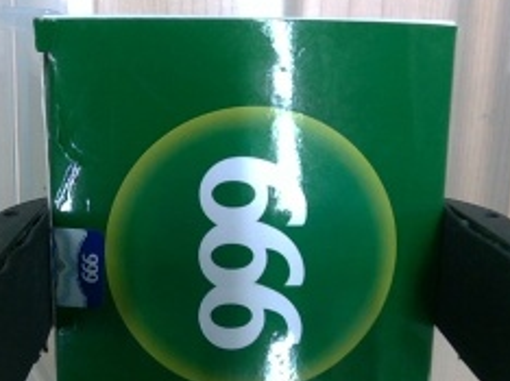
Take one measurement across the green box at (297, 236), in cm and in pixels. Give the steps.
True size ≈ 6.9 cm
Edges: (55, 236), (436, 236)
Size in the image = 436 − 55 = 381 px
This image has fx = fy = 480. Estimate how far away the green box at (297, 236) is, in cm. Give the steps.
Distance from the camera = focal length × true size ÷ size in the image = 480 × 6.9 ÷ 381 = 8.7 cm
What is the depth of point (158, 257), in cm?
8.4
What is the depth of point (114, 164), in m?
0.083
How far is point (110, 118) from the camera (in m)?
0.082
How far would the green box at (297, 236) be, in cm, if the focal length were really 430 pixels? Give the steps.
Distance from the camera = focal length × true size ÷ size in the image = 430 × 6.9 ÷ 381 = 7.8 cm
